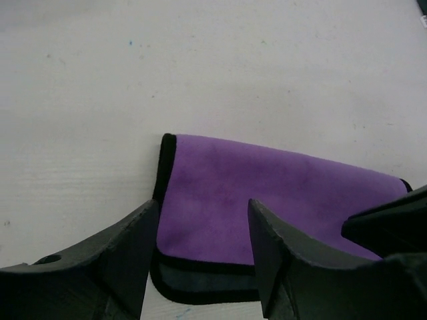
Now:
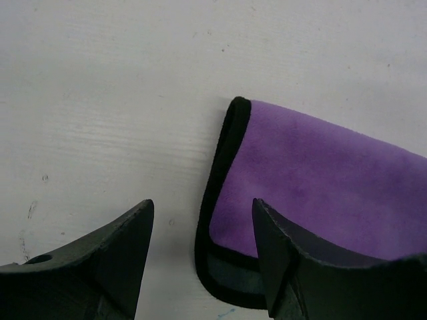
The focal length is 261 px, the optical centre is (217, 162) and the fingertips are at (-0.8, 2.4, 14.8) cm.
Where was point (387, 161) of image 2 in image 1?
[294, 166]
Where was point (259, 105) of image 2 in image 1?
[183, 137]
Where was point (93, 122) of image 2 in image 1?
[47, 169]
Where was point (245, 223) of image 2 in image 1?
[189, 233]
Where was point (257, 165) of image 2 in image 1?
[189, 185]
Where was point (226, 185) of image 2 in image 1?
[166, 205]
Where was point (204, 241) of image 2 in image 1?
[155, 254]
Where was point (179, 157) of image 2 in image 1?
[125, 188]
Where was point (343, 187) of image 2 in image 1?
[264, 192]
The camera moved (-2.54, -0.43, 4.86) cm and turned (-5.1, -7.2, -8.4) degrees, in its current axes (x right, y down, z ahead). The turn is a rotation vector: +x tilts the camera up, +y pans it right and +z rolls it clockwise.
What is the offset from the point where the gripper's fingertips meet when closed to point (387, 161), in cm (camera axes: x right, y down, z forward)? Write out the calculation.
In image 1: (294, 166)
Lens distortion: small
With the camera's turn undone = (294, 166) rotated by (5.1, 7.2, 8.4) degrees = (331, 157)
Parallax in x = 331 - 387 = -56 px
Pixels from centre = 331 - 217 = 114 px
Depth = (focal length · move right - pixels from centre · move ahead) / parallax = (261 · (-2.54) - 114 · 4.86) / (-56) = (-662.94 - 554.04) / (-56) = -1216.98 / (-56) = 21.7 cm
Right of the camera ≈ 14.3 cm
Down from the camera ≈ -0.1 cm
Offset = (right, down, depth) - fingertips = (14.3, -0.1, 21.7) - (-0.8, 2.4, 14.8) = (15.1, -2.5, 6.9) cm
Is that point where the fingertips would close? no
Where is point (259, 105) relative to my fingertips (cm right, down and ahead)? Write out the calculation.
In image 1: (183, 137)
Lens distortion: small
With the camera's turn undone = (183, 137) rotated by (5.1, 7.2, 8.4) degrees = (221, 111)
Parallax in x = 221 - 259 = -38 px
Pixels from centre = 221 - 217 = 4 px
Depth = (focal length · move right - pixels from centre · move ahead) / parallax = (261 · (-2.54) - 4 · 4.86) / (-38) = (-662.94 - 19.44) / (-38) = -682.38 / (-38) = 18.0 cm
Right of the camera = (x - centre x) · depth / focal length = (259 - 217) · 18.0 / 261 = 2.9 cm
Down from the camera = (y - centre y) · depth / focal length = (105 - 162) · 18.0 / 261 = -3.9 cm
Offset = (right, down, depth) - fingertips = (2.9, -3.9, 18.0) - (-0.8, 2.4, 14.8) = (3.7, -6.3, 3.2) cm
Is that point where the fingertips would close? no
